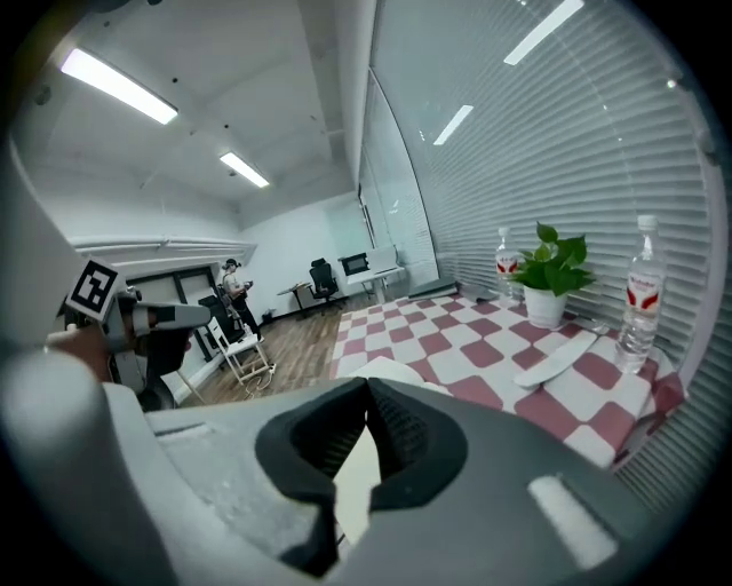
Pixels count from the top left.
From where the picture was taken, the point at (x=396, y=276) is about 2.26 m away.
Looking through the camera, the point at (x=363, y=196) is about 3.26 m away.
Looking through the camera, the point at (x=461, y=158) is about 0.51 m away.
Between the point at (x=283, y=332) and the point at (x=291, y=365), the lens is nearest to the point at (x=291, y=365).
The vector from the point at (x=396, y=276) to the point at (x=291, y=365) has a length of 1.76 m.
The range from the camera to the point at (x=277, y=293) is 4.01 m.
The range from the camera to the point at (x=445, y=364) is 0.31 m.
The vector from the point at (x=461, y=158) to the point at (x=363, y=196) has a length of 3.15 m.
